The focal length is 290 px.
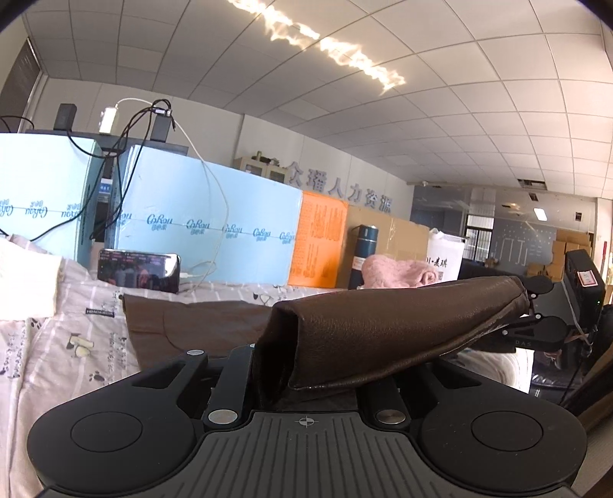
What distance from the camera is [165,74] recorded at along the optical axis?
8.955 ft

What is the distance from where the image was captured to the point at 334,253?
3.004ft

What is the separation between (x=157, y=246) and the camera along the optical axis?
19.75 inches

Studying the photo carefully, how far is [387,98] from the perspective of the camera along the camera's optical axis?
9.424 feet

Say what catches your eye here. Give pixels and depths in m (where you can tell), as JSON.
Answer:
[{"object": "orange board", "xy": [318, 245], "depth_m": 0.886}, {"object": "brown leather jacket", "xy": [383, 330]}, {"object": "phone", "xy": [138, 270], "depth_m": 0.454}, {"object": "patterned bed sheet", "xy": [58, 345]}, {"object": "blue flask", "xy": [362, 257]}, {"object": "pink garment", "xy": [399, 272], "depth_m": 0.764}]

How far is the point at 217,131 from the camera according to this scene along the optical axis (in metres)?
3.94

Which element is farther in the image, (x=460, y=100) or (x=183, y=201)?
(x=460, y=100)

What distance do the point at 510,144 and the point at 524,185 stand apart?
1.78 m

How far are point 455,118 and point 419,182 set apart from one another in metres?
3.37

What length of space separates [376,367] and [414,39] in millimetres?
2638

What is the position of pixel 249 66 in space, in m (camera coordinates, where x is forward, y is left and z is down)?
(2.617, 0.664, -2.215)

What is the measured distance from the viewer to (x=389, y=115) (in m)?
3.30

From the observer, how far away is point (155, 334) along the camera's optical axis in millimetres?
294

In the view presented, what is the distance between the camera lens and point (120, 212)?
42.7cm

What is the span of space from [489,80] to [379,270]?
8.420 feet

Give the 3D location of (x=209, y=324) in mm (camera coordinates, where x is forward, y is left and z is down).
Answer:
(345, 126, 78)

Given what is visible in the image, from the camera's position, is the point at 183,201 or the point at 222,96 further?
the point at 222,96

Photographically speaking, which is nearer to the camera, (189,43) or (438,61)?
(438,61)
